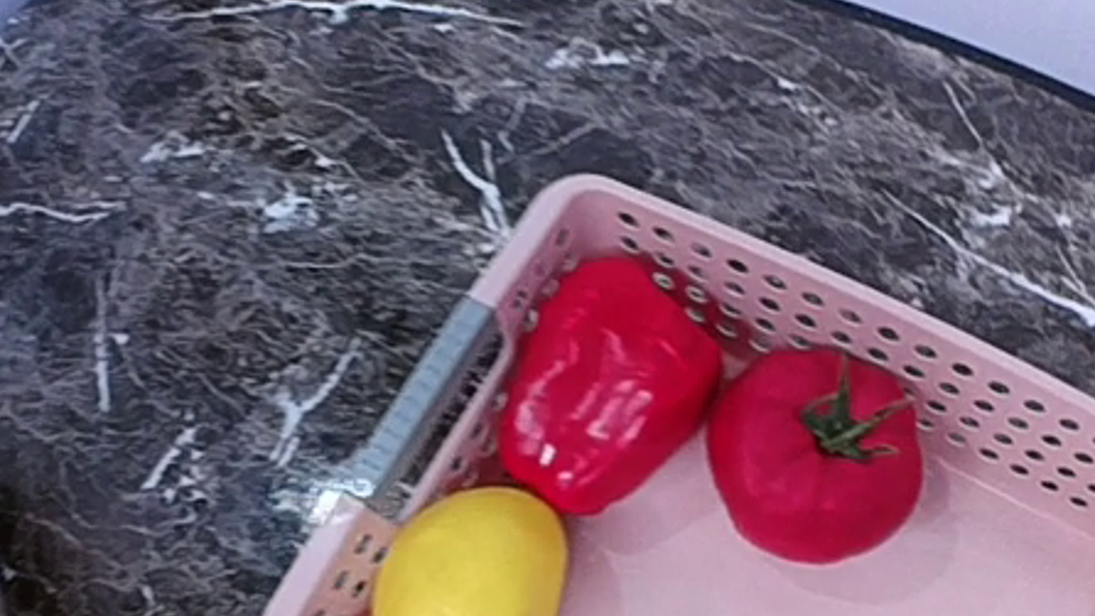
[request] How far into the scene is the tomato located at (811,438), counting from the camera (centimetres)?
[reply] 27.4 cm
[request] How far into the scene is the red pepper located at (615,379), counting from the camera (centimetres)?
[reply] 29.1 cm
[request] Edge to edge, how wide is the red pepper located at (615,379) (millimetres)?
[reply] 86 mm
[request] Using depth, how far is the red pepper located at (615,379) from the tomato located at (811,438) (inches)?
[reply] 2.8 in
